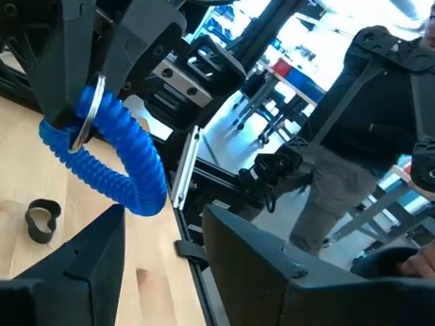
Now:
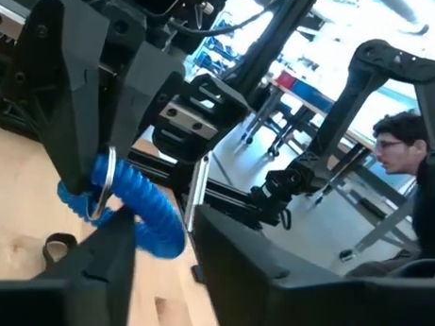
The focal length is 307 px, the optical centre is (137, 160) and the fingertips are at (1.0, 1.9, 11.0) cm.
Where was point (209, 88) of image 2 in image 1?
[208, 52]
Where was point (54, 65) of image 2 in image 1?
[49, 0]
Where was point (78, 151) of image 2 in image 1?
[65, 81]
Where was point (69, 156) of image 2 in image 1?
[55, 88]
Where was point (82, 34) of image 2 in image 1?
out of view
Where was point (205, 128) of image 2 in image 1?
[199, 94]
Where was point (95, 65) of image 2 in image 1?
[92, 5]
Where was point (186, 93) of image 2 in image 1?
[184, 54]
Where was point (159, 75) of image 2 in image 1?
[158, 23]
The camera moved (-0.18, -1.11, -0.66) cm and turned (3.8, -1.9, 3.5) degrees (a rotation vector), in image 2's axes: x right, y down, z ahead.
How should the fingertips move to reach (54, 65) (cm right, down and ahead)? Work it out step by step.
Match in image 1: (49, 0)
Lens distortion: small
With the camera's turn undone = (49, 0) rotated by (-3.8, 1.9, -3.5) degrees = (54, 31)
Shift in y = 31 - 65 = -34 px
Pixels from centre = 31 - 160 = -129 px
Depth = (focal length × move down - pixels from centre × move ahead) / shift = (307 × (-1.11) - (-129) × (-0.66)) / (-34) = (-340.77 - 85.14) / (-34) = -425.91 / (-34) = 12.5 cm
Right of the camera = (x - centre x) × depth / focal length = (54 - 137) × 12.5 / 307 = -3.4 cm
Down from the camera = (y - centre y) × depth / focal length = (65 - 160) × 12.5 / 307 = -3.9 cm
From the fingertips = (right, down, depth) - fingertips = (-3.4, -3.9, 12.5) - (1.0, 1.9, 11.0) = (-4.4, -5.8, 1.5) cm
Between the fingers? no
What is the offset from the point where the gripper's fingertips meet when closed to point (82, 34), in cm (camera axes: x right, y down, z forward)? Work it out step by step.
Match in image 1: out of view, so can't triangulate
Depth by eye ≈ 12.3 cm
Right of the camera = (x - centre x) × depth / focal length = (82 - 137) × 12.3 / 307 = -2.2 cm
Down from the camera = (y - centre y) × depth / focal length = (34 - 160) × 12.3 / 307 = -5.0 cm
From the fingertips = (right, down, depth) - fingertips = (-2.2, -5.0, 12.3) - (1.0, 1.9, 11.0) = (-3.2, -6.9, 1.3) cm
Between the fingers? no
